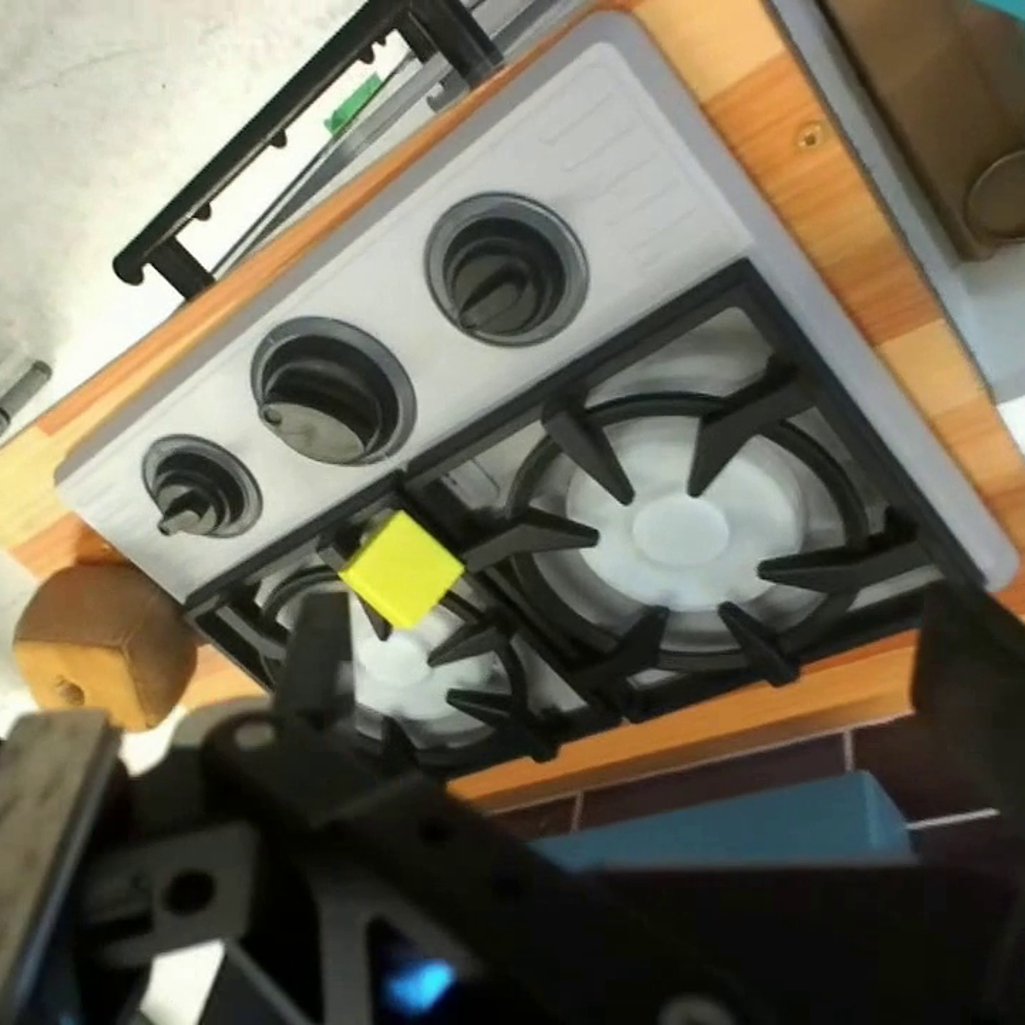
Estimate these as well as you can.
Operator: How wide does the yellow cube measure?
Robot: ~31 millimetres
